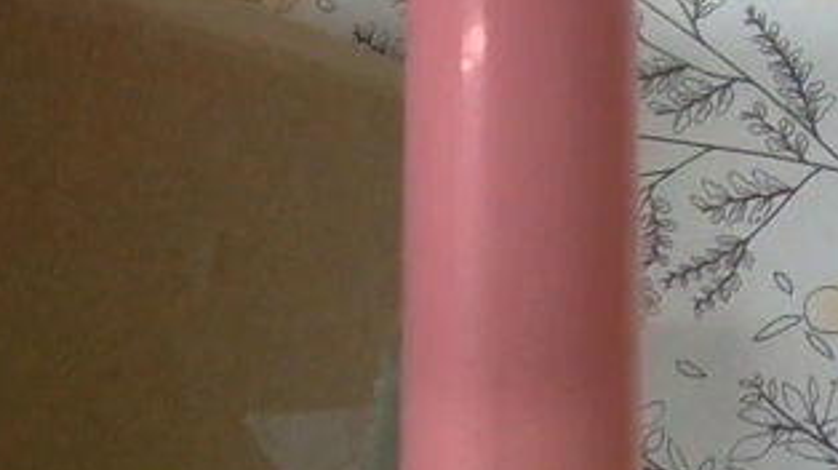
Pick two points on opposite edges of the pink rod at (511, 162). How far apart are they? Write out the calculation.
Physical span ≈ 1.2 cm
Edge pixels: (404, 162), (633, 162)
Span in pixels = 633 - 404 = 229 px
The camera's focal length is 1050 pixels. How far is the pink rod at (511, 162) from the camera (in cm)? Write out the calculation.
Depth = focal length · physical span / span in pixels = 1050 · 1.2 / 229 = 5.5 cm
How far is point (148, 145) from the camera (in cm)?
7.4
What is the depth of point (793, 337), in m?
0.193
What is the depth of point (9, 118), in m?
0.061
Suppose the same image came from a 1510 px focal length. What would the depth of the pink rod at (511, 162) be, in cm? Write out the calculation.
Depth = focal length · physical span / span in pixels = 1510 · 1.2 / 229 = 7.9 cm
